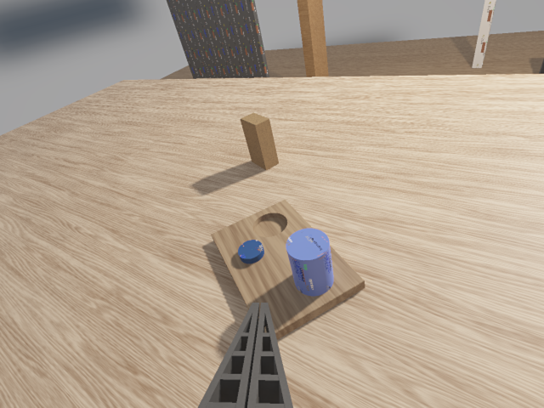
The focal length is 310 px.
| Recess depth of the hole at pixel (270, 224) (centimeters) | 0.9 |
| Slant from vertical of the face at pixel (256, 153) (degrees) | 0 |
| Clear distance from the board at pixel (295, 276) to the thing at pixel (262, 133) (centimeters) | 11.1 |
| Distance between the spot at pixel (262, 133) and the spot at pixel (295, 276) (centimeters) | 27.7 |
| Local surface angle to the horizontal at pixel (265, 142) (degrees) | 90 |
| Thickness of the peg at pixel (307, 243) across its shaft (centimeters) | 4.2 |
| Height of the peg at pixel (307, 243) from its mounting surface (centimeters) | 5.6 |
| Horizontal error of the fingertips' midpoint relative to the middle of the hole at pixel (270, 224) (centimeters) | 22.2 |
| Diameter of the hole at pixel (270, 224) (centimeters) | 4.8 |
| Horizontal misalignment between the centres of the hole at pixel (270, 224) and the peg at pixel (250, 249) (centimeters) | 5.4 |
